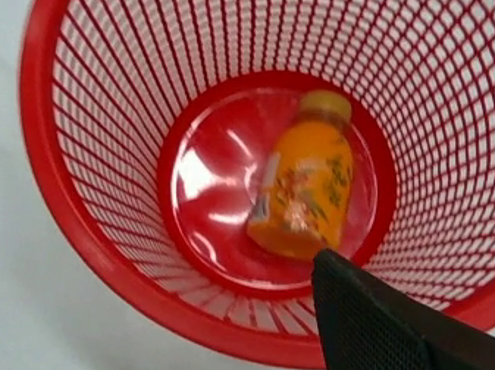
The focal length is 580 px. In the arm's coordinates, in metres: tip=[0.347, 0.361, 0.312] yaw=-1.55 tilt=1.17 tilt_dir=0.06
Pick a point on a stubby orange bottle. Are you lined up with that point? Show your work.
Stubby orange bottle: pixel (301, 187)
Going straight down, the gripper lands at: (176, 292)
Gap right in the image ≈ 0.068 m
Gap up in the image ≈ 0.081 m
Image right, in the arm's axes = (cos(yaw), sin(yaw)) = (cos(-1.55), sin(-1.55)) = (0.021, -1.000)
Image up, in the arm's axes = (-sin(yaw), cos(yaw)) = (1.000, 0.021)
Move = gap right × image right + gap up × image up = 0.068 × (0.021, -1.000) + 0.081 × (1.000, 0.021) = (0.082, -0.066) m
Goal = tip + move = (0.347, 0.361) + (0.082, -0.066) = (0.429, 0.295) m
Distance to move = √(0.082² + (-0.066)²) = 0.105 m
Lined up (within 0.02 m)? 0.105 ≥ 0.02, so no
